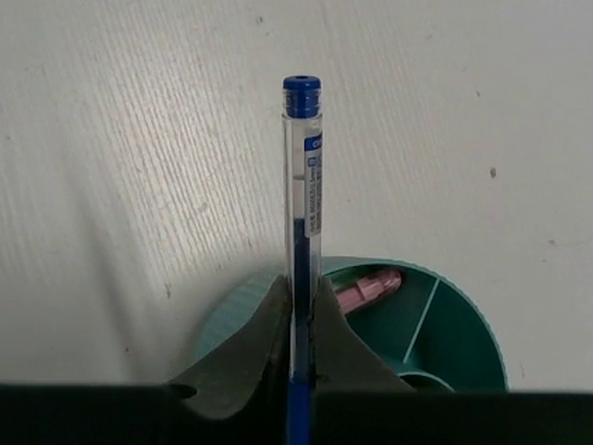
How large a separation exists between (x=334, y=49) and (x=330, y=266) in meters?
0.159

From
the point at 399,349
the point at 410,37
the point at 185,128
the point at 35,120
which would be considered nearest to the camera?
the point at 399,349

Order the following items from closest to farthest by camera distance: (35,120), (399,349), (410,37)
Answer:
1. (399,349)
2. (35,120)
3. (410,37)

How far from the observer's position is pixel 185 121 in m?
0.306

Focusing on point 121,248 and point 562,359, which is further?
point 562,359

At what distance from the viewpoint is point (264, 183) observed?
32.1 centimetres

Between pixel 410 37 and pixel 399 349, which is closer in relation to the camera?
pixel 399 349

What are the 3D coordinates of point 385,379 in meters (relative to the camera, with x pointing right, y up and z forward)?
(0.013, -0.024, 0.082)

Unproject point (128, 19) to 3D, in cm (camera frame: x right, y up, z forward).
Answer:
(-8.8, 10.7, 29.6)

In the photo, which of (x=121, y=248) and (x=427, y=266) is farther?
(x=427, y=266)

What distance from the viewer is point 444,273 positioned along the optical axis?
1.193 feet

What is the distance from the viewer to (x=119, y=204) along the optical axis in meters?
0.293

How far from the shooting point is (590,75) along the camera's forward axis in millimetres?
416

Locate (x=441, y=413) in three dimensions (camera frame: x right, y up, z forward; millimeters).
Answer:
(9, -11, 32)

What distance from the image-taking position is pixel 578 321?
1.333 ft

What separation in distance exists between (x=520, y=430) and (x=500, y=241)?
37.4cm

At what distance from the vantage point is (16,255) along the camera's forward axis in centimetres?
27.6

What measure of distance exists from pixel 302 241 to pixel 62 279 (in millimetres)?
192

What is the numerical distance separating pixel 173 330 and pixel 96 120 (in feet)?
0.385

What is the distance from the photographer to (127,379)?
29.2cm

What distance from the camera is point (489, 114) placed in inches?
14.94

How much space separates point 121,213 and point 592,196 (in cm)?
34.3

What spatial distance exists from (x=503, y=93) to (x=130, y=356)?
0.299 m
